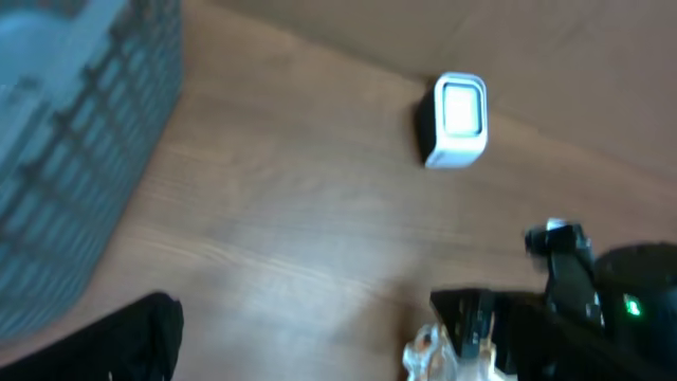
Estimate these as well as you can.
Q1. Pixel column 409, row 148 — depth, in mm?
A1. 566 millimeters.

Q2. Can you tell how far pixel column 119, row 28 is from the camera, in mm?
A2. 234 millimeters.

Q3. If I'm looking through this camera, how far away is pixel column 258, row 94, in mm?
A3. 521 millimeters.

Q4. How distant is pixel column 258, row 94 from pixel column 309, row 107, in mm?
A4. 79 millimeters.

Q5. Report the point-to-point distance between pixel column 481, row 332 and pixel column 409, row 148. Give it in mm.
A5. 338 millimeters.

